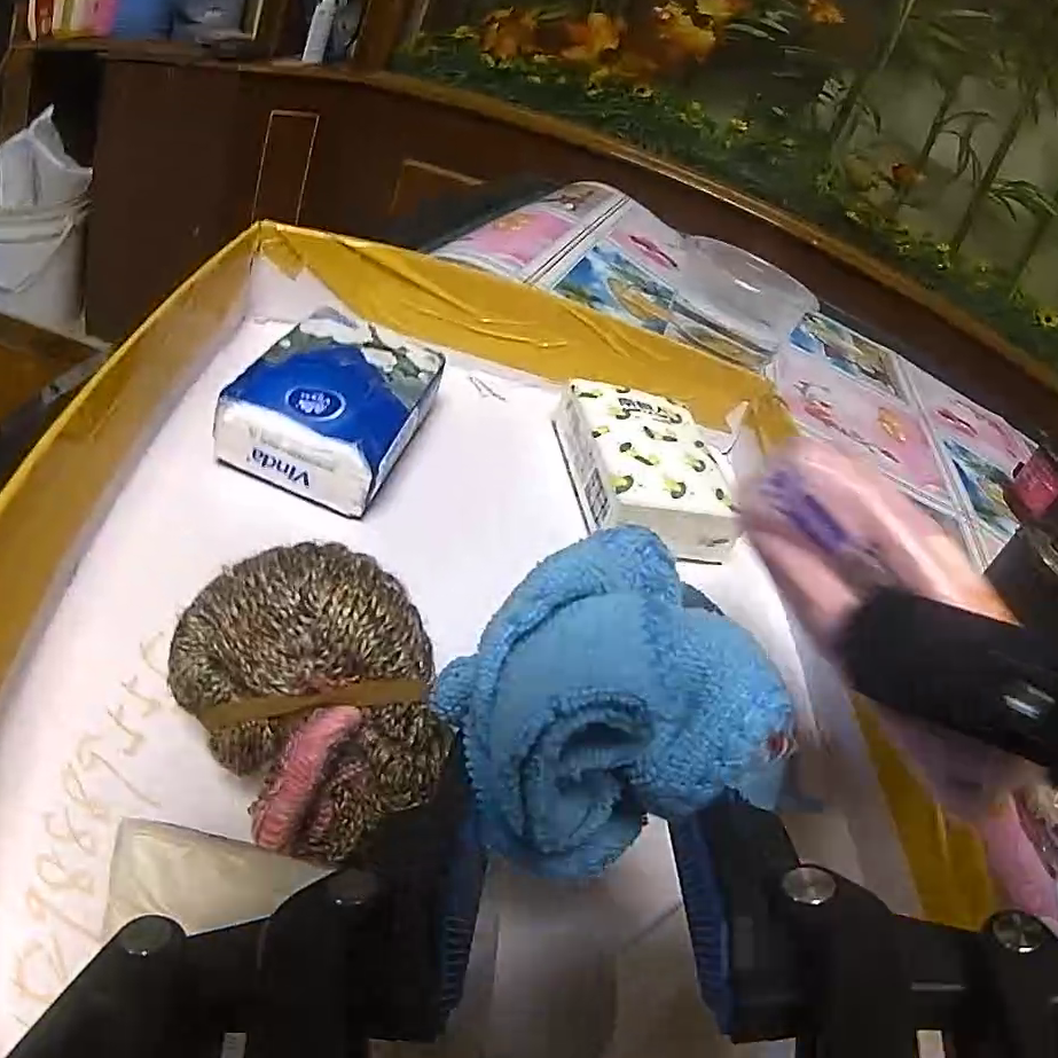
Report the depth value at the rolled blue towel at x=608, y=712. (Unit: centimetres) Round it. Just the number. 9
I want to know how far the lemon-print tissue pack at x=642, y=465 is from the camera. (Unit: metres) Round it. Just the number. 0.24
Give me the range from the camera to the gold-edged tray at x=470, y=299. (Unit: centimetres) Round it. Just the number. 28
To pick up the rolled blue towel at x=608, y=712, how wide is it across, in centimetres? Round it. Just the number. 5
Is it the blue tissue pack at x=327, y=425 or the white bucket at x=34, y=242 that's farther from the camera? white bucket
